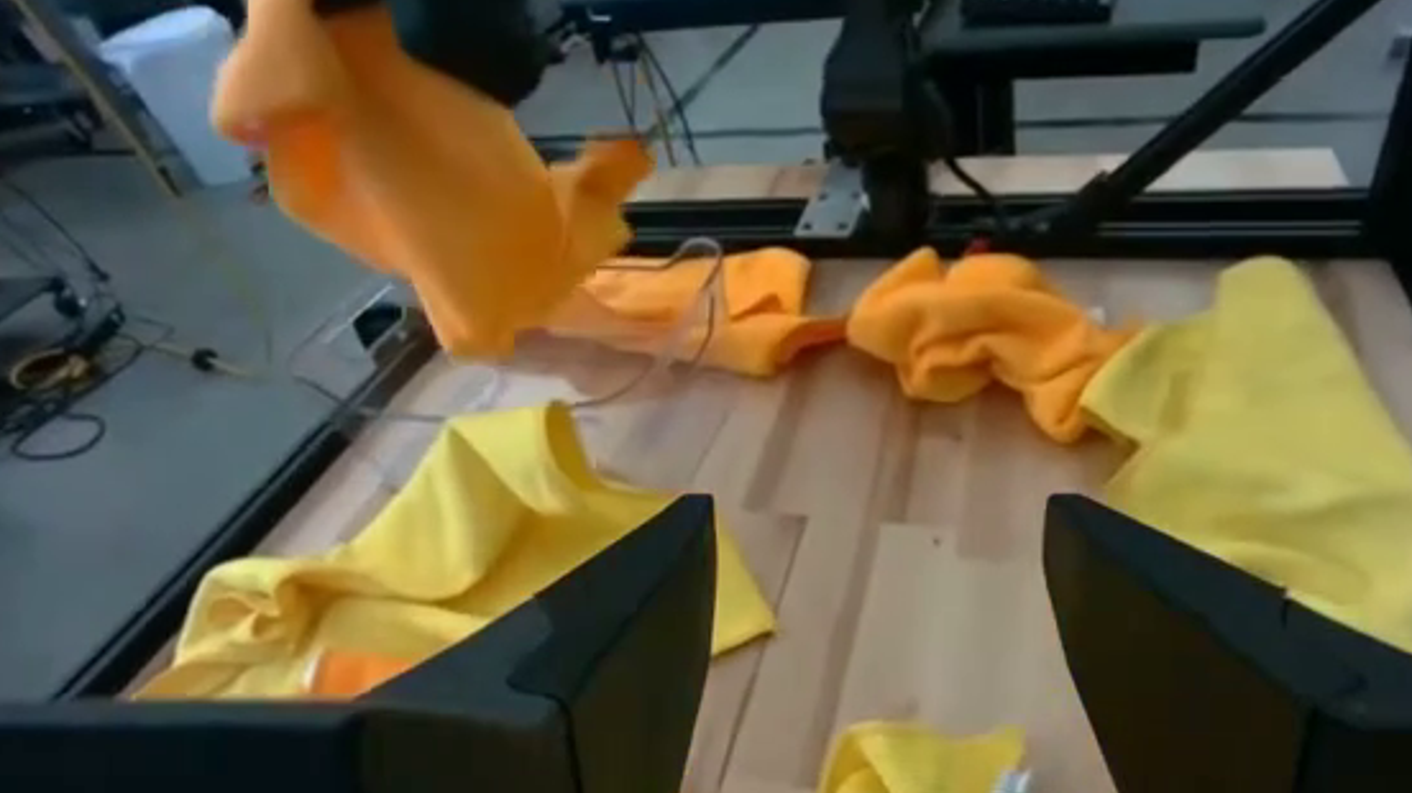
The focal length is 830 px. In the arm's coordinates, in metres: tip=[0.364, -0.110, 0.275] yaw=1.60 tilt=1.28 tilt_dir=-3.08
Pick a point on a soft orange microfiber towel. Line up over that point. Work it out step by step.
Soft orange microfiber towel: pixel (410, 175)
Where the gripper would land: below the image
Offset right in the image ≈ -0.184 m
Offset up in the image ≈ 0.252 m
Image right, in the arm's axes = (cos(yaw), sin(yaw)) = (cos(1.60), sin(1.60)) = (-0.029, 1.000)
Image up, in the arm's axes = (-sin(yaw), cos(yaw)) = (-1.000, -0.029)
Move = offset right × image right + offset up × image up = -0.184 × (-0.029, 1.000) + 0.252 × (-1.000, -0.029) = (-0.247, -0.191) m
Target = tip + move = (0.364, -0.110) + (-0.247, -0.191) = (0.117, -0.301) m
Distance to move = √((-0.247)² + (-0.191)²) = 0.312 m
Lined up already (within 0.02 m)? 0.312 ≥ 0.02, so no
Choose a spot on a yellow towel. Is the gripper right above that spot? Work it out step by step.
Yellow towel: pixel (507, 512)
Where the gripper would land: below the image
Offset right in the image ≈ -0.206 m
Offset up in the image ≈ 0.252 m
Image right, in the arm's axes = (cos(yaw), sin(yaw)) = (cos(1.60), sin(1.60)) = (-0.029, 1.000)
Image up, in the arm's axes = (-sin(yaw), cos(yaw)) = (-1.000, -0.029)
Move = offset right × image right + offset up × image up = -0.206 × (-0.029, 1.000) + 0.252 × (-1.000, -0.029) = (-0.246, -0.213) m
Target = tip + move = (0.364, -0.110) + (-0.246, -0.213) = (0.118, -0.323) m
Distance to move = √((-0.246)² + (-0.213)²) = 0.325 m
Lined up (within 0.02 m)? 0.325 ≥ 0.02, so no
